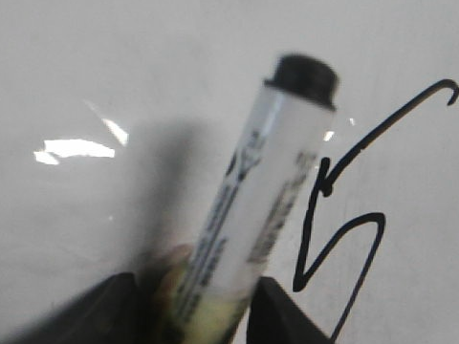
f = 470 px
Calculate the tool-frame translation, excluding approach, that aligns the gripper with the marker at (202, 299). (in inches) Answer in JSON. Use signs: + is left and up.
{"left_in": -0.1, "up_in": 0.5}
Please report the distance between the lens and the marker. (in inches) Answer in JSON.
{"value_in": 3.9}
